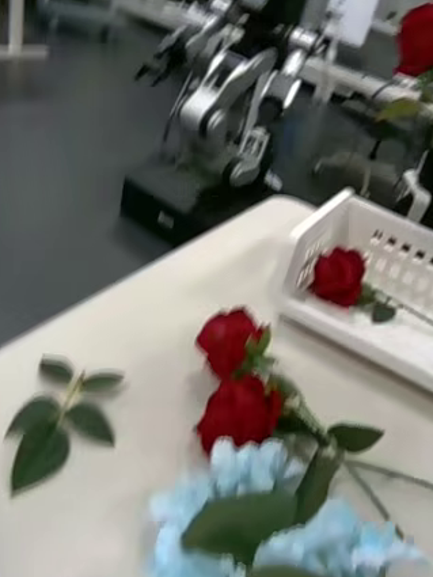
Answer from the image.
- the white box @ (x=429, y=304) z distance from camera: 85.5 centimeters
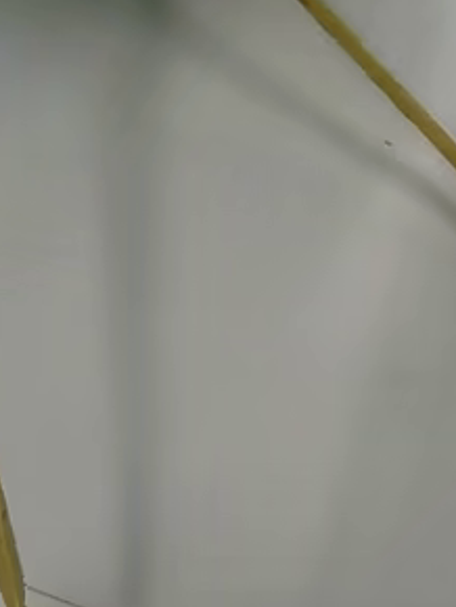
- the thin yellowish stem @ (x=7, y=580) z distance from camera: 11.9 centimeters
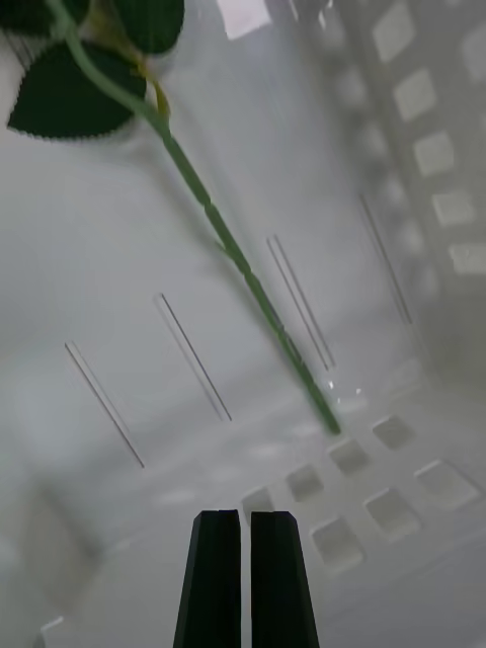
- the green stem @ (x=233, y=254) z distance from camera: 18.4 centimeters
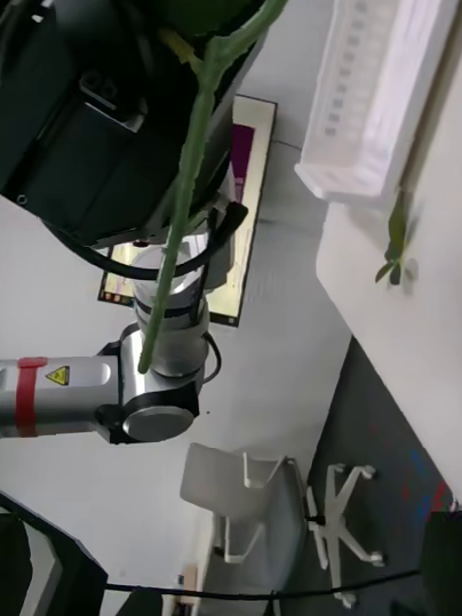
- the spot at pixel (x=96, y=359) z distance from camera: 53.1 centimeters
